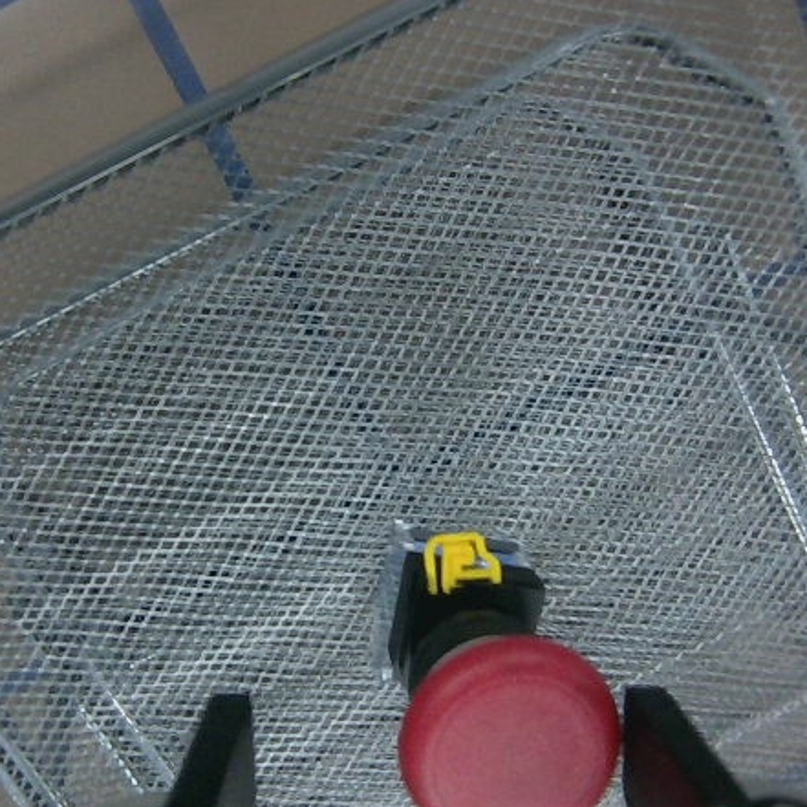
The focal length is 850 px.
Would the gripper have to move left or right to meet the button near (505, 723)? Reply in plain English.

In this image, the button near (505, 723) sits on the gripper's right.

